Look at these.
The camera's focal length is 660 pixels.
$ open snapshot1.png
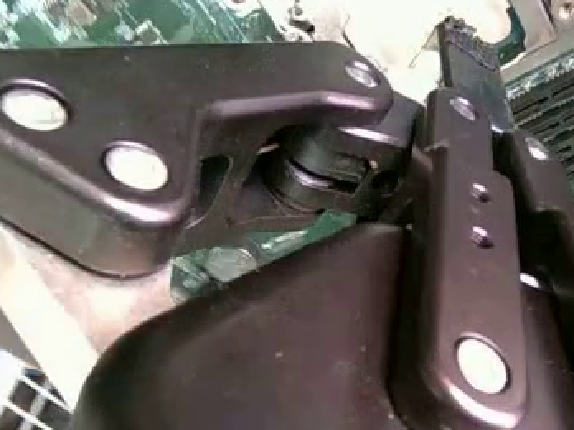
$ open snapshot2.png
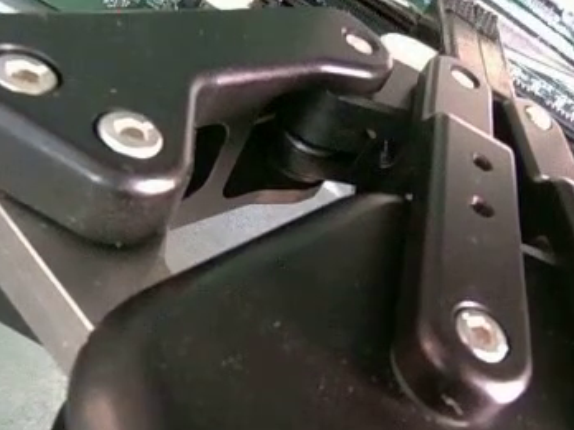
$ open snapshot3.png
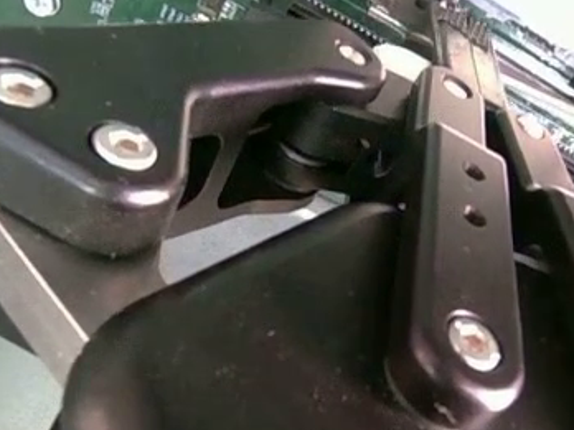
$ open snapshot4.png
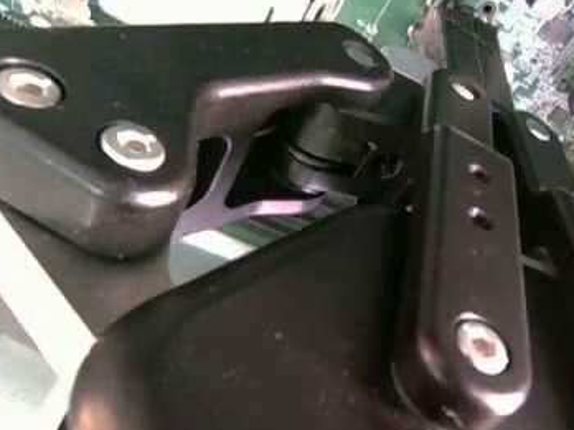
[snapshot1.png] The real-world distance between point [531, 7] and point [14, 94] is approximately 15.5 cm.
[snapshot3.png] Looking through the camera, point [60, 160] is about 7.1 cm away.
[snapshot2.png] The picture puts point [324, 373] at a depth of 6.0 cm.
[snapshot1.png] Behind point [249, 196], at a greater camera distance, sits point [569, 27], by 8.3 cm.
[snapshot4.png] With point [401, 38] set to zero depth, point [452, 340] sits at -13.7 cm.
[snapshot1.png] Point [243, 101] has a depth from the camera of 9.0 cm.
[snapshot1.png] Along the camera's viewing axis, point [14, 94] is 7.4 cm out.
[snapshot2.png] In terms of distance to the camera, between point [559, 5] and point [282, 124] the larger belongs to point [559, 5].
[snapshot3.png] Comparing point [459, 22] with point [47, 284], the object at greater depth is point [459, 22].
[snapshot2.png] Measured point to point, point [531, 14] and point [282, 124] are 7.6 cm apart.
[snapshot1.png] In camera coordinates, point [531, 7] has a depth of 18.5 cm.
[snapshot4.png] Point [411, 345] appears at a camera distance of 6.2 cm.
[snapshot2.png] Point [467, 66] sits 11.6 cm from the camera.
